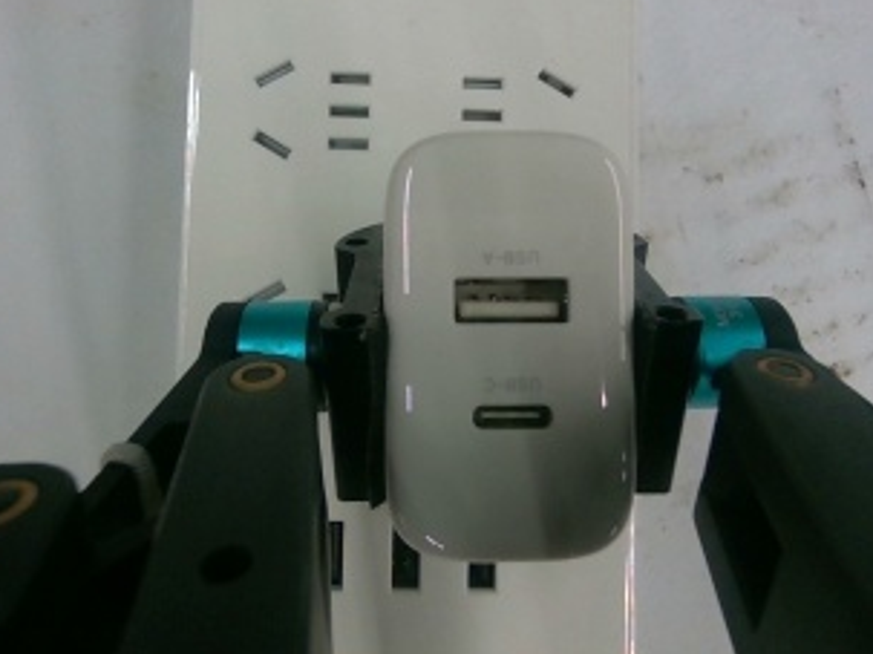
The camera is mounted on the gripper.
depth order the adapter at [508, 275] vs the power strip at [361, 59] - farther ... the power strip
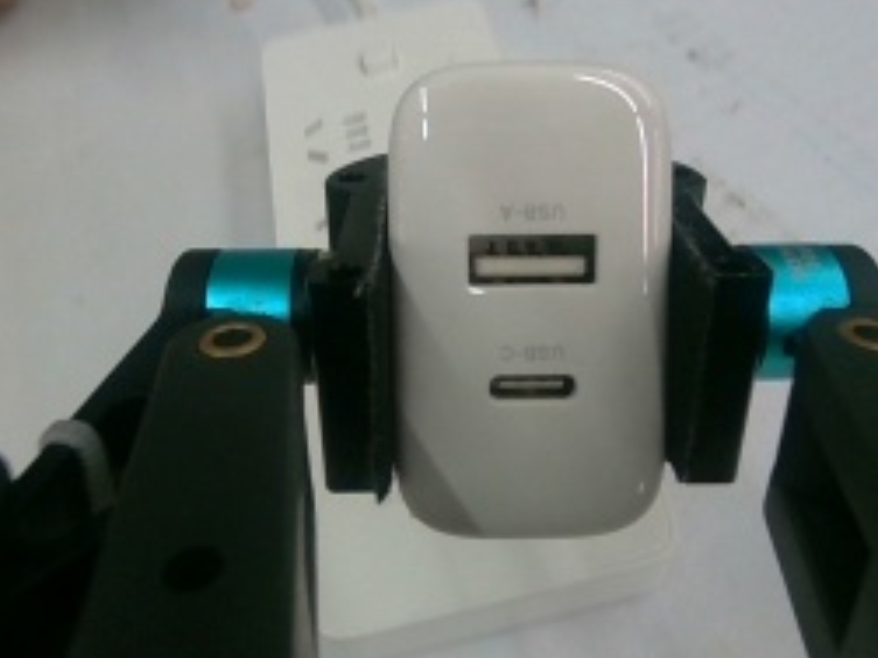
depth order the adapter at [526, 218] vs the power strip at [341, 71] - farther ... the power strip
